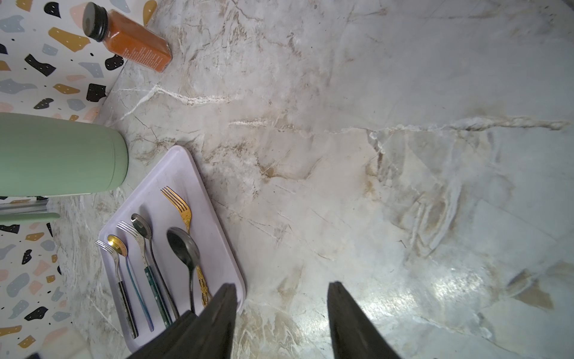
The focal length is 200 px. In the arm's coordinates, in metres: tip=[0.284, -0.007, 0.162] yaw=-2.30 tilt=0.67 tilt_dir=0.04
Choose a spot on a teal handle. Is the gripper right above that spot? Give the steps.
Teal handle: pixel (158, 297)
Where the gripper would land: (348, 227)
Error right in the image ≈ -0.343 m
Error up in the image ≈ -0.159 m
Image right, in the arm's axes = (cos(yaw), sin(yaw)) = (cos(-2.30), sin(-2.30)) = (-0.666, -0.746)
Image up, in the arm's axes = (-sin(yaw), cos(yaw)) = (0.746, -0.666)
Move = error right × image right + error up × image up = -0.343 × (-0.666, -0.746) + (-0.159) × (0.746, -0.666) = (0.110, 0.362) m
Target = tip + move = (0.284, -0.007) + (0.110, 0.362) = (0.394, 0.355) m
Length of the move = √(0.110² + 0.362²) = 0.378 m
Lined up (within 0.02 m)? 0.378 ≥ 0.02, so no
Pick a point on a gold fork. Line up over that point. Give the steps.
Gold fork: pixel (172, 196)
Where the gripper would land: (348, 227)
Error right in the image ≈ -0.299 m
Error up in the image ≈ 0.021 m
Image right, in the arm's axes = (cos(yaw), sin(yaw)) = (cos(-2.30), sin(-2.30)) = (-0.666, -0.746)
Image up, in the arm's axes = (-sin(yaw), cos(yaw)) = (0.746, -0.666)
Move = error right × image right + error up × image up = -0.299 × (-0.666, -0.746) + 0.021 × (0.746, -0.666) = (0.215, 0.209) m
Target = tip + move = (0.284, -0.007) + (0.215, 0.209) = (0.499, 0.202) m
Length of the move = √(0.215² + 0.209²) = 0.300 m
Already lined up (within 0.02 m)? 0.300 ≥ 0.02, so no
